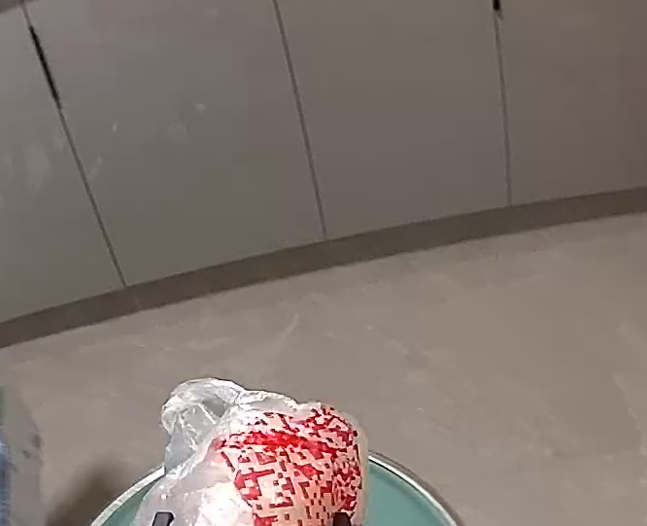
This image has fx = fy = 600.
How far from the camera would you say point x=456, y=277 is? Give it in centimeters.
That's 119.0 cm.
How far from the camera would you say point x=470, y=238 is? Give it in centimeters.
That's 128.4 cm.
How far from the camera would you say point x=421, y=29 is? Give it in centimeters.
That's 105.7 cm.
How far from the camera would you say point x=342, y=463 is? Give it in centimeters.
That's 11.3 cm.
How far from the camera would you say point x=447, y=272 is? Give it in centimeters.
That's 120.3 cm.
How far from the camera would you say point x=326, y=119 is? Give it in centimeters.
That's 111.6 cm.
